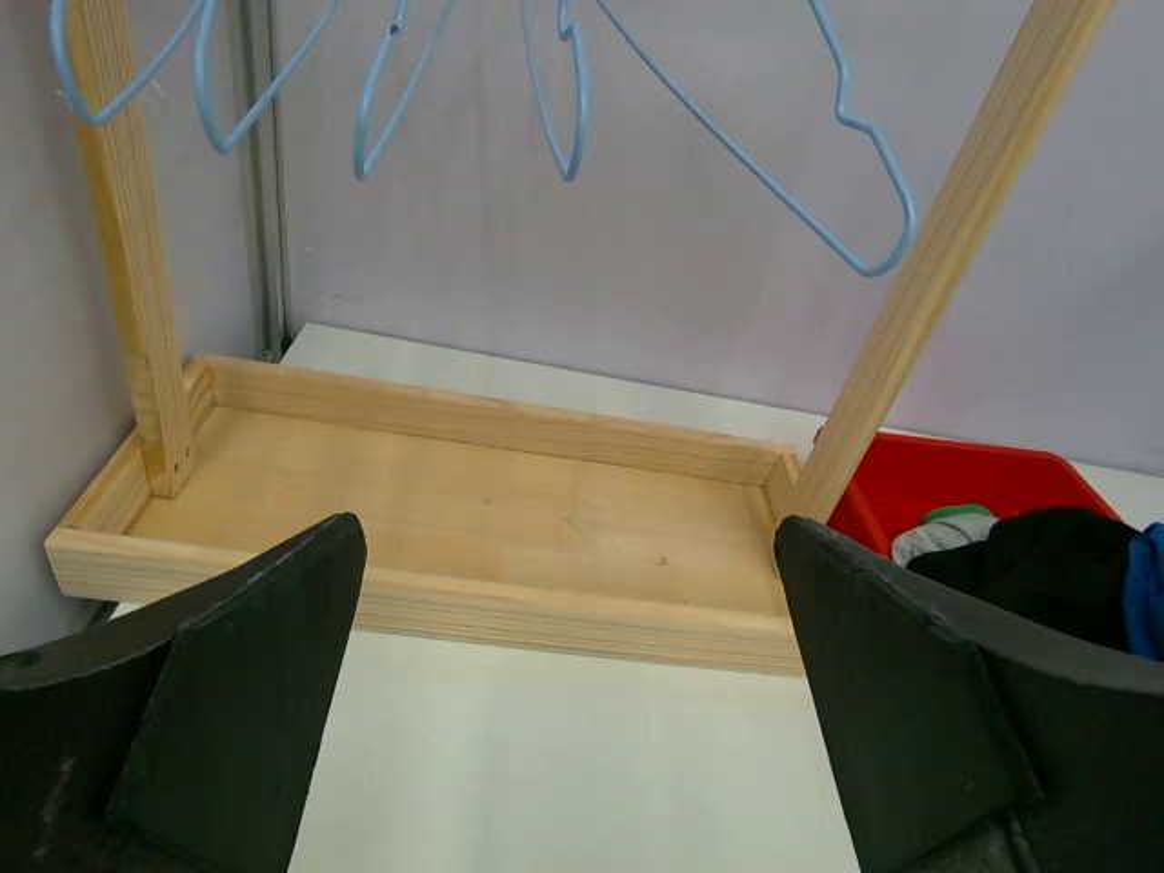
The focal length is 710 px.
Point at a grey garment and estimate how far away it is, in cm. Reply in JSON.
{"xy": [968, 528], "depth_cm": 54.9}
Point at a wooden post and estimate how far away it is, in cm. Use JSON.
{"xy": [1052, 40], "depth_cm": 38.3}
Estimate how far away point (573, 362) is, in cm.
82.7
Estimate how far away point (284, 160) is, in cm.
68.2
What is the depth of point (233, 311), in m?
0.70
